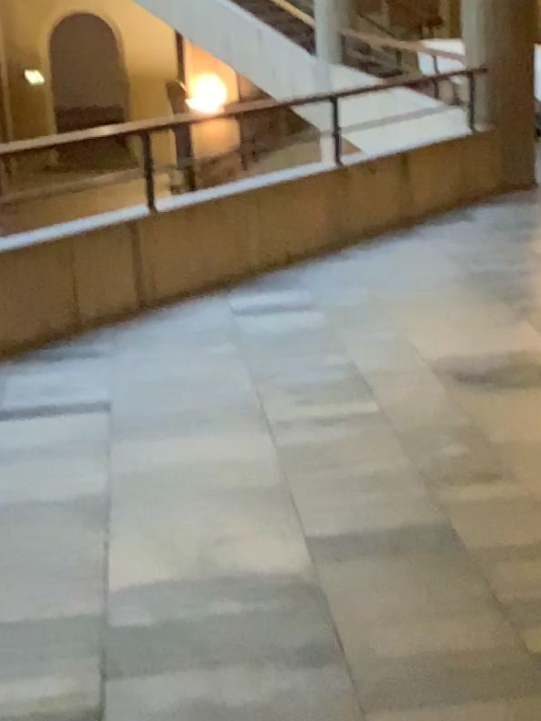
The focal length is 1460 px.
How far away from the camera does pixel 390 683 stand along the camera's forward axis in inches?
135

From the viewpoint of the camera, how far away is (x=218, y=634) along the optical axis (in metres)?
3.74

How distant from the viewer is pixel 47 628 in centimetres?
385

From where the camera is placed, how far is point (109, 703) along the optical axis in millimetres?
3415
